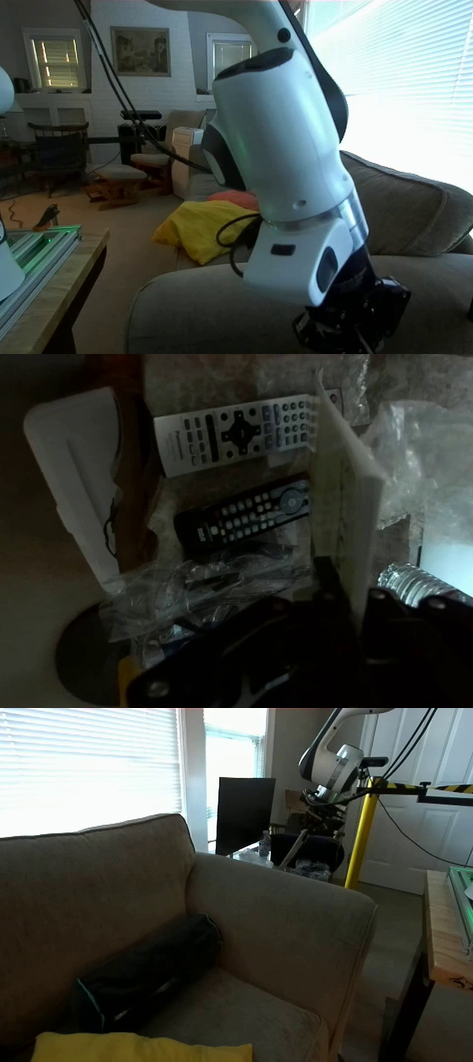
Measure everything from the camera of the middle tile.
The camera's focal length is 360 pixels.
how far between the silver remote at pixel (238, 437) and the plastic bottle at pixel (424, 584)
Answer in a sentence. A straight line from the silver remote at pixel (238, 437) to the plastic bottle at pixel (424, 584) would be 0.314 meters long.
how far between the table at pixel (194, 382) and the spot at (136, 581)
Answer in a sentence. A straight line from the table at pixel (194, 382) to the spot at (136, 581) would be 0.184 meters long.
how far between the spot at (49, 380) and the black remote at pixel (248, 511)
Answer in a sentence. A straight line from the spot at (49, 380) to the black remote at pixel (248, 511) would be 0.588 meters long.
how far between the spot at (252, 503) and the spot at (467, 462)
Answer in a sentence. A straight line from the spot at (252, 503) to the spot at (467, 462) would be 0.281 meters long.
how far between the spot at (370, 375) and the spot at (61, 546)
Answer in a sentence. A straight line from the spot at (370, 375) to the spot at (61, 546) would be 0.760 meters long.
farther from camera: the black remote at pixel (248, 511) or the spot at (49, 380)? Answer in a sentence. Comparing the spot at (49, 380) and the black remote at pixel (248, 511), the more distant object is the spot at (49, 380).
